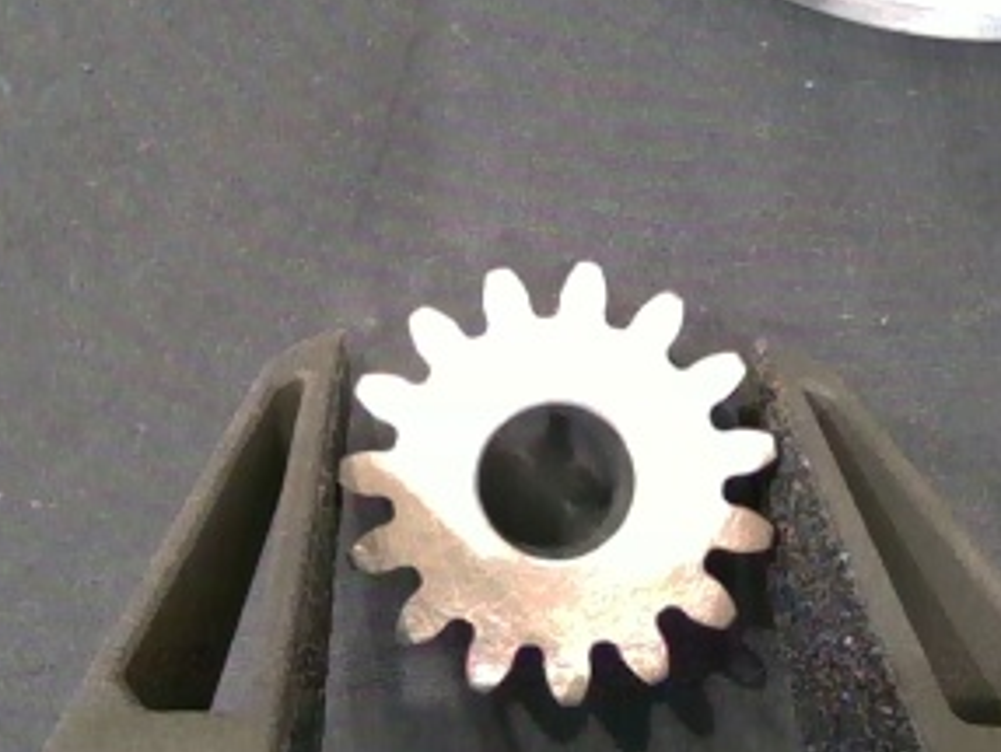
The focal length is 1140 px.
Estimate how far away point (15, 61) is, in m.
0.139
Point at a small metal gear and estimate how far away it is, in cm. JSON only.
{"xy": [554, 470], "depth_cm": 12.7}
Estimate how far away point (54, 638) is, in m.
0.135
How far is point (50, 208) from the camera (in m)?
0.137
